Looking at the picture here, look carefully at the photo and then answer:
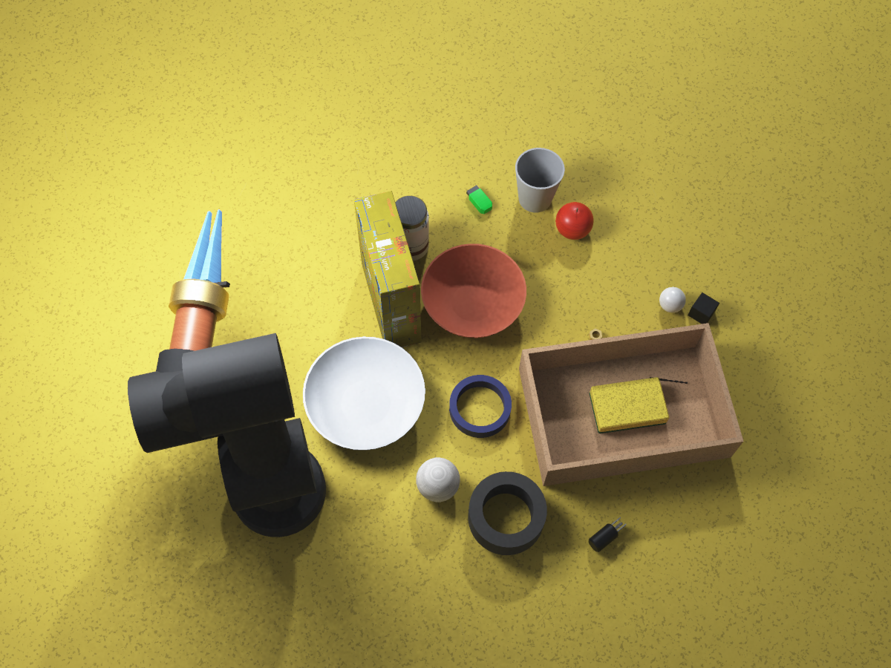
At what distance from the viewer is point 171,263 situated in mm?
1809

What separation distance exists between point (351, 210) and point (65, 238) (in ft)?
1.608

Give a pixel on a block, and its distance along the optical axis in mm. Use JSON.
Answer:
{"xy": [703, 309], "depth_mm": 1744}

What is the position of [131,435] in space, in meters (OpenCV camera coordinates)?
(-0.492, 0.159, 1.676)

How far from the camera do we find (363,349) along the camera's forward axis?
5.609ft

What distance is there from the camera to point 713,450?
5.325 feet

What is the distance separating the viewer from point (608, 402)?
1.677 m

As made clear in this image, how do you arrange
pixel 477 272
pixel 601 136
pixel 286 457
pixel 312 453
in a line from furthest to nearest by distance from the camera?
1. pixel 601 136
2. pixel 477 272
3. pixel 312 453
4. pixel 286 457

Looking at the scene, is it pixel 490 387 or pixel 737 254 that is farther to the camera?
pixel 737 254

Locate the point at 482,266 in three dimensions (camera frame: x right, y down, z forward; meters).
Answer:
(0.062, -0.114, 1.792)

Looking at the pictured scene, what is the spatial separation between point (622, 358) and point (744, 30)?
2.436ft

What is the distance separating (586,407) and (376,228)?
0.439m

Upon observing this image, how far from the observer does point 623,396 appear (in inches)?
66.20

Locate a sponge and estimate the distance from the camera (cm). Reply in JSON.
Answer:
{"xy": [629, 405], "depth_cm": 167.5}

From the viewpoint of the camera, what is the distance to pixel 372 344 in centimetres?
170.4

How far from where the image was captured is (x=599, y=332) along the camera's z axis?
1750mm

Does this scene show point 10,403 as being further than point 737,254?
No

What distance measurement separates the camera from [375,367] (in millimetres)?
1718

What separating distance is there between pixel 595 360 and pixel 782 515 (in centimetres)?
37.3
